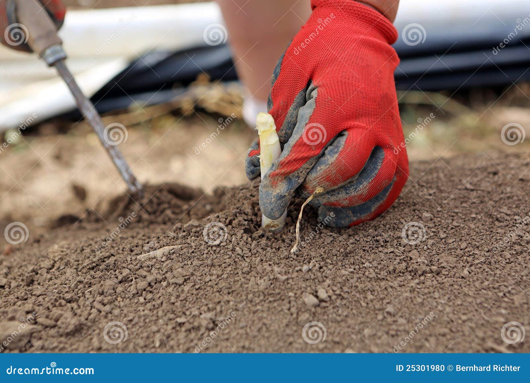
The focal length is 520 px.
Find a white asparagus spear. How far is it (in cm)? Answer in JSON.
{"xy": [267, 161], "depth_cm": 43.2}
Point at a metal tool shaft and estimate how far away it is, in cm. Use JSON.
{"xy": [98, 127], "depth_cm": 54.3}
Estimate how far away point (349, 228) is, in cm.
47.6
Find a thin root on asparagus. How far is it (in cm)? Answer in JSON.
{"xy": [301, 211], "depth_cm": 43.3}
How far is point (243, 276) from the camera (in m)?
0.420
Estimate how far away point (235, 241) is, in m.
0.453
